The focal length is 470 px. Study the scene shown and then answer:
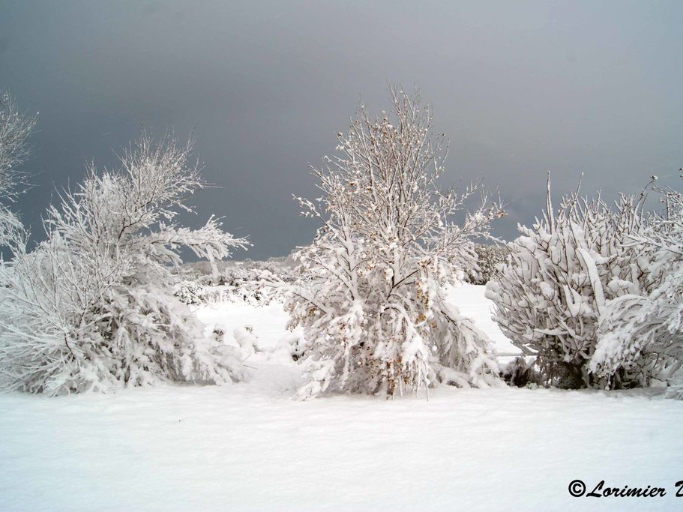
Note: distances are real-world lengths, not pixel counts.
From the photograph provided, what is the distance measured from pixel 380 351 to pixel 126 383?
4.11 metres

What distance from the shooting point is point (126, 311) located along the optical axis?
23.7ft

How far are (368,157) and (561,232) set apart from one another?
3.05 meters

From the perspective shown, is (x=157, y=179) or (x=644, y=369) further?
(x=157, y=179)

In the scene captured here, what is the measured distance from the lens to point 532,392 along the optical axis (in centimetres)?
613

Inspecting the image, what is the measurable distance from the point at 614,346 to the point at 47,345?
744 cm

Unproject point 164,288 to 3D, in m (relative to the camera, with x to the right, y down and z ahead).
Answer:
(-3.01, 0.55, 8.08)

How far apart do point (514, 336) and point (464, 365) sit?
1.15 m

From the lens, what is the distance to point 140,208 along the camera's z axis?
7788mm

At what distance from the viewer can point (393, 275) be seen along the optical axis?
6.29 m

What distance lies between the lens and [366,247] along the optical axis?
659 centimetres

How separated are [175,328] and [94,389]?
141 centimetres

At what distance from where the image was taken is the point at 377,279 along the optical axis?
6.56 m

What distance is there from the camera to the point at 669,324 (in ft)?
18.4

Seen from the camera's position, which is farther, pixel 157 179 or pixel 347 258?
pixel 157 179

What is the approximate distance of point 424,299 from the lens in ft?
19.7

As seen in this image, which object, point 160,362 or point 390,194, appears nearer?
point 390,194

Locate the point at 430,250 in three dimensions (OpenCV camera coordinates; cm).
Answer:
(125, -8, 651)

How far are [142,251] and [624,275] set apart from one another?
750 cm

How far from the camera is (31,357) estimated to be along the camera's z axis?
696cm

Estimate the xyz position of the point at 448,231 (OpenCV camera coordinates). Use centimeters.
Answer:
(146, -34, 636)
